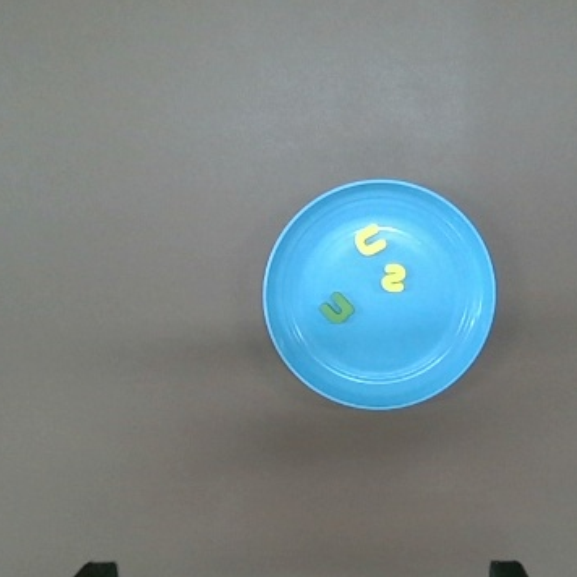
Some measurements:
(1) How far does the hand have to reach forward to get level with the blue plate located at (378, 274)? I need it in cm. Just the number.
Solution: 39.0
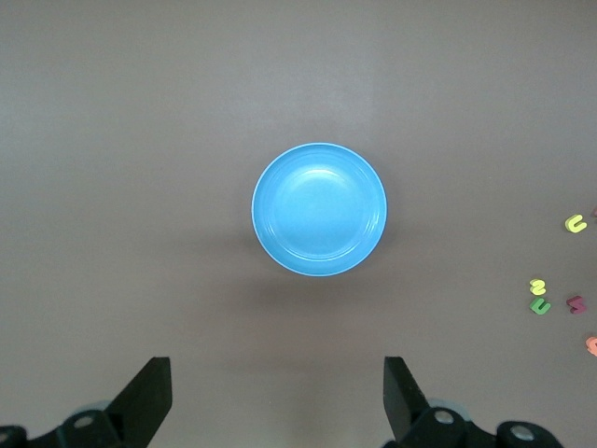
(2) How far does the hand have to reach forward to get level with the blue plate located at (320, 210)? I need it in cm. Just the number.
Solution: 38.7
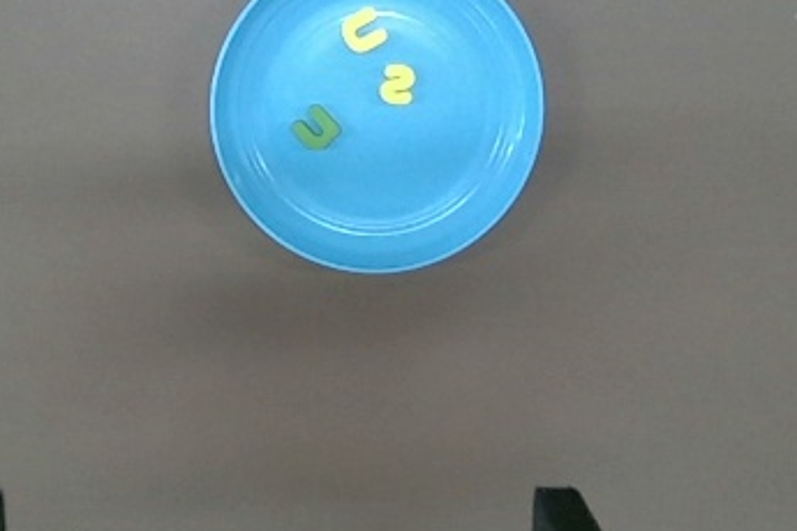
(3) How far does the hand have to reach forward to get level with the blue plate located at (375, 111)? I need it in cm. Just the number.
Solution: 38.9
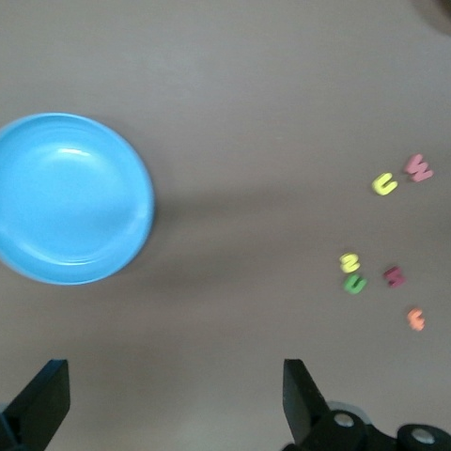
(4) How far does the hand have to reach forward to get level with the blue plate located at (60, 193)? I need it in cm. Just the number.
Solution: 26.9
